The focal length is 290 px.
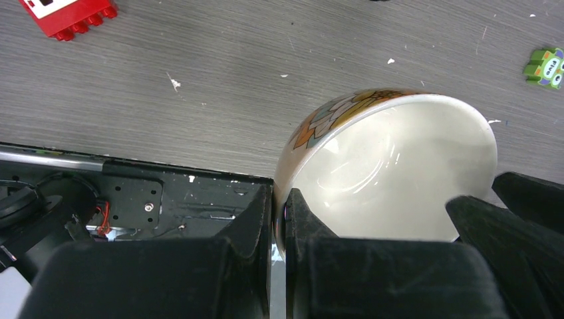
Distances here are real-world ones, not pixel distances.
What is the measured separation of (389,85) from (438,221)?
277 millimetres

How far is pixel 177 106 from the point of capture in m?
0.34

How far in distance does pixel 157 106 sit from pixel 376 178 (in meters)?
0.26

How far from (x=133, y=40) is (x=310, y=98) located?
21.4 cm

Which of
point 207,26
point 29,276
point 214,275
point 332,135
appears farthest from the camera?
point 207,26

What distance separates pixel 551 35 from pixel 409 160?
47.1 cm

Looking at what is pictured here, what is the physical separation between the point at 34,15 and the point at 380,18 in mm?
364

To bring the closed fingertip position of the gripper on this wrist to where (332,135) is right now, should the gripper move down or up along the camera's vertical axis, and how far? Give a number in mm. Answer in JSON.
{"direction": "up", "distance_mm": 28}

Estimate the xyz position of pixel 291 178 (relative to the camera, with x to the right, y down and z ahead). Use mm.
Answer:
(4, 7, 115)

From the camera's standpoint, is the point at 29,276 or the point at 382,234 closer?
the point at 382,234

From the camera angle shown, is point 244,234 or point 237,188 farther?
point 237,188

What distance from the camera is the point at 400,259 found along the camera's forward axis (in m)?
0.03

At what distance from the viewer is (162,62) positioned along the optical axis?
0.32 metres

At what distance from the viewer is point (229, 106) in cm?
35.3

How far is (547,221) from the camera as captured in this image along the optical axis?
5.74 inches

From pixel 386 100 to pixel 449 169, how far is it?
0.08 m

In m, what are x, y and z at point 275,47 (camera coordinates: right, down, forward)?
(-0.008, -0.136, 0.342)

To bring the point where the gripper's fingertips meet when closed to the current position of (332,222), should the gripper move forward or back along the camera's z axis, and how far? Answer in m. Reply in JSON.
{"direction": "forward", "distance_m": 0.032}

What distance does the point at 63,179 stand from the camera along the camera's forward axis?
1.043 ft

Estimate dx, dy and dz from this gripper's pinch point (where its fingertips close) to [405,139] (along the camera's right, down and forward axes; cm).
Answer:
(7.5, -3.1, 2.0)

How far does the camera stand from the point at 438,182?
0.17 meters

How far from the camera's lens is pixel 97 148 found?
331 millimetres

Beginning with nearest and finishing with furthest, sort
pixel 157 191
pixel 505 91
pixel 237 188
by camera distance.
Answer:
pixel 157 191 < pixel 237 188 < pixel 505 91

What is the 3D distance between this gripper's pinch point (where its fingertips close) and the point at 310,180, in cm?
3.1

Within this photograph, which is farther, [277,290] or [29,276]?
[277,290]

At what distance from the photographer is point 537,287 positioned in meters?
0.12

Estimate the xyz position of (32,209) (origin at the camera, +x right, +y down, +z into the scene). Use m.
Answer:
(-0.199, 0.038, 0.226)
